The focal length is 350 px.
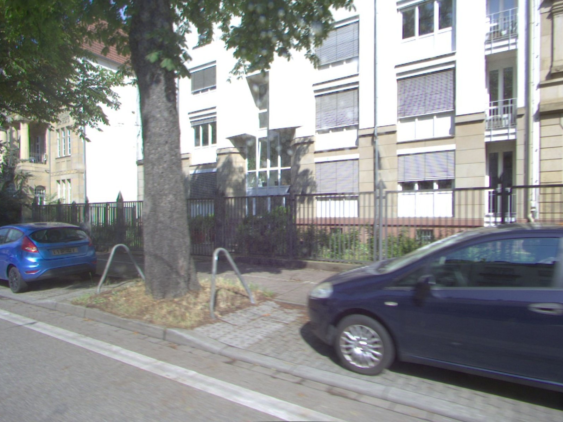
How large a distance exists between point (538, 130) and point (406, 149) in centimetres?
431

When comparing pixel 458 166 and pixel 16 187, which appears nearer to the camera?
pixel 458 166

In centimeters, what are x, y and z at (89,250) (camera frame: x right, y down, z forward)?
(-468, 94, 862)

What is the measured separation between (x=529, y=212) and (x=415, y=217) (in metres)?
3.70

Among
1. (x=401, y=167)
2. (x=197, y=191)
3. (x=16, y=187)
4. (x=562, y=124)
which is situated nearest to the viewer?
(x=562, y=124)

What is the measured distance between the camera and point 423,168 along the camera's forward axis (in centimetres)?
1327

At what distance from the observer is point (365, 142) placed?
47.6 feet

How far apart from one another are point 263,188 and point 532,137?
1170 cm

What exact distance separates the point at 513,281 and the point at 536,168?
9711 mm

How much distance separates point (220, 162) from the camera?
19.1 meters

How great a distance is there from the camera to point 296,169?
1631 cm

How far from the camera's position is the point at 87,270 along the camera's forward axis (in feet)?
28.0

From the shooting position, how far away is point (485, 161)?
1208cm

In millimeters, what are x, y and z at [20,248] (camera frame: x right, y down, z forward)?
(-5676, 786, 7736)

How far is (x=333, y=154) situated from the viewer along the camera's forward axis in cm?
1536

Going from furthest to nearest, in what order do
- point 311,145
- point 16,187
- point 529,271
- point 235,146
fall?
point 16,187
point 235,146
point 311,145
point 529,271

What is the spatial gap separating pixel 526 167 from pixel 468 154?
6.02ft

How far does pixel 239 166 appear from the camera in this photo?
739 inches

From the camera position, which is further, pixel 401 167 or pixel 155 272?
pixel 401 167

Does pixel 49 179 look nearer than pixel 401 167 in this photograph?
No

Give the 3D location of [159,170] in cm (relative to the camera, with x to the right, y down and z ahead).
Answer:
(-199, -65, 577)

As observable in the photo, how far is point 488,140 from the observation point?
1205 centimetres

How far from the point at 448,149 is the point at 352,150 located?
12.5 feet
